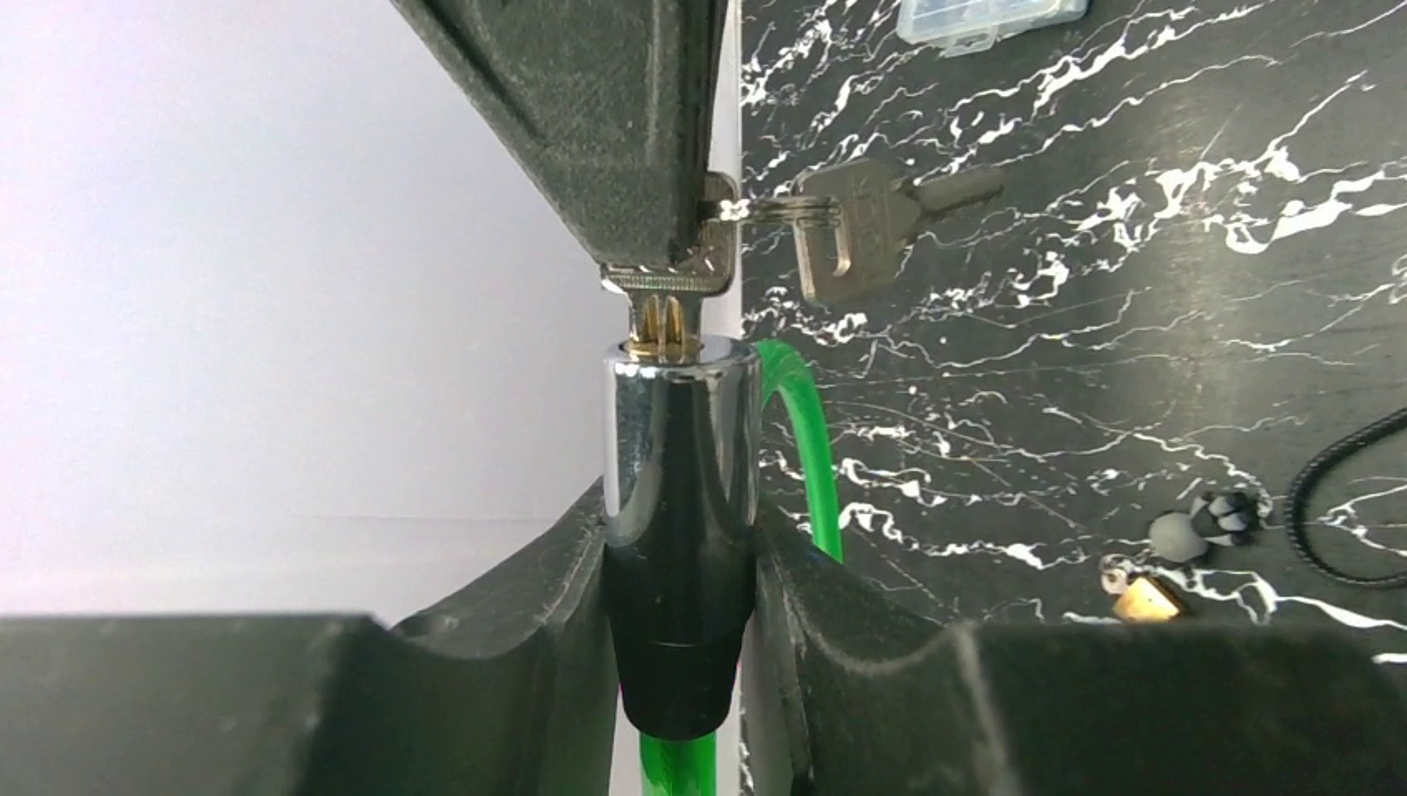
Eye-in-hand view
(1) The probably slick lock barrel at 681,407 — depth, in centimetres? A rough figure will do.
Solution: 9 centimetres.
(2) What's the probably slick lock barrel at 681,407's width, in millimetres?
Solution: 20 millimetres.
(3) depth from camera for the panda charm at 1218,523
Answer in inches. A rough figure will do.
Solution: 15 inches.
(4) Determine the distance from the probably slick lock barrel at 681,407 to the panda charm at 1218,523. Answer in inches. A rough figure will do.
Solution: 16 inches.
